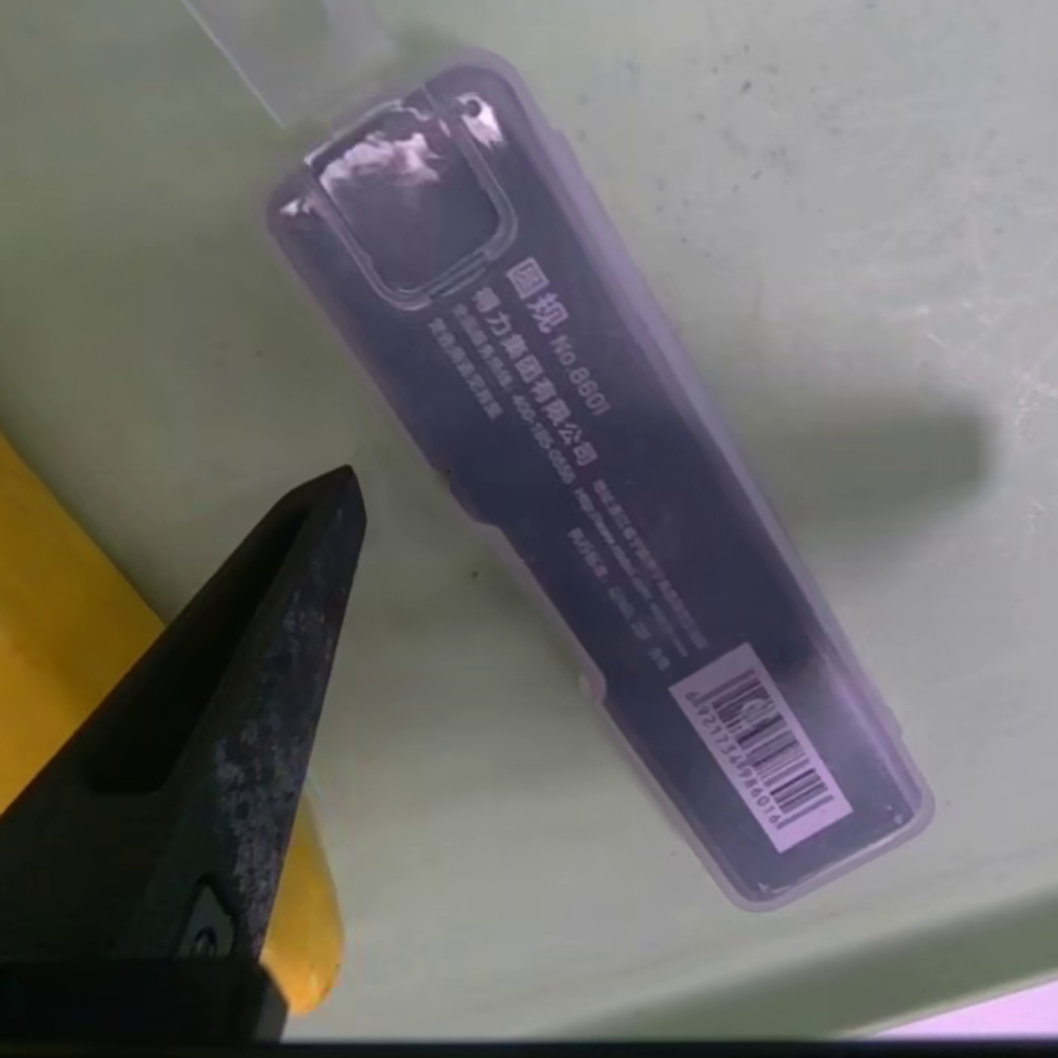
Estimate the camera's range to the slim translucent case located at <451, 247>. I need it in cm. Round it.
Approx. 11 cm

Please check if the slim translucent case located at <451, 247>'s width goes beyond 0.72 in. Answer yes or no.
Yes

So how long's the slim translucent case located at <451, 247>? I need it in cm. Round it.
Approx. 12 cm

